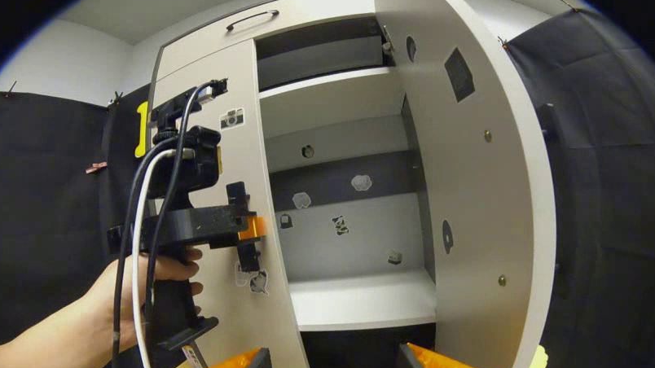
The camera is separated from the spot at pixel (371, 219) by 24.8 in.
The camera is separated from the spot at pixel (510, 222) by 4.6 in.
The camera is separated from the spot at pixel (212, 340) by 14.7 in.
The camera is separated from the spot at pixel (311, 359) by 19.1 in.
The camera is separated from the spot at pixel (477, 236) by 6.7 in.
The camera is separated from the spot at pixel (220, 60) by 17.3 in.
